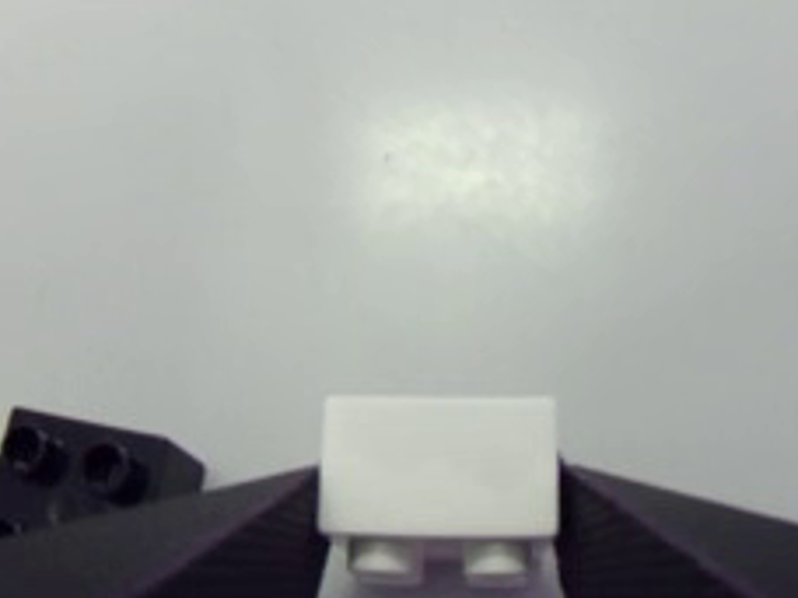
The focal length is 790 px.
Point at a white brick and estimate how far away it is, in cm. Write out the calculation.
Position in the image: (442, 452)
Edge pixels: (439, 400), (439, 557)
Size in pixels = 557 - 400 = 157 px
Real size ≈ 2.1 cm
Depth = focal length · real size / size in pixels = 790 · 2.1 / 157 = 10.6 cm
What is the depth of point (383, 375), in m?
0.14
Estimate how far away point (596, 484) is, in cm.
8.8
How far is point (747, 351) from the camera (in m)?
0.14
